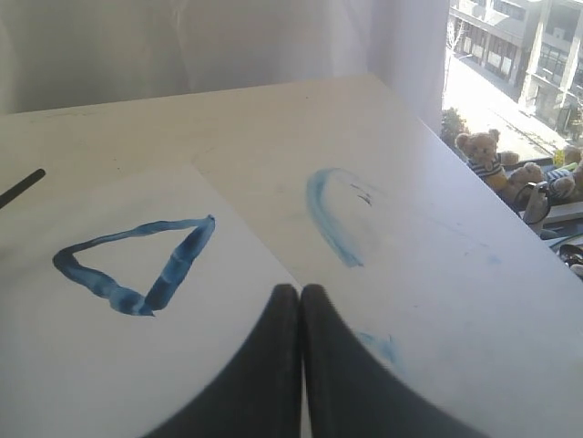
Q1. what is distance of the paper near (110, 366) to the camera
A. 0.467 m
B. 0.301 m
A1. B

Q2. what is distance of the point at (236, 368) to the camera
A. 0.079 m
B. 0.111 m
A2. A

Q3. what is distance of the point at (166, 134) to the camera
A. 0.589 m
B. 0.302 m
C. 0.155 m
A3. A

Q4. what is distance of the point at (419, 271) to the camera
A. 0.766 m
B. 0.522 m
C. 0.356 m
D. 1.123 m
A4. C

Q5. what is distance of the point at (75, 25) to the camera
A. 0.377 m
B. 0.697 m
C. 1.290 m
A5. B

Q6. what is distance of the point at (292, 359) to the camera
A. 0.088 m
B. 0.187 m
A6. A

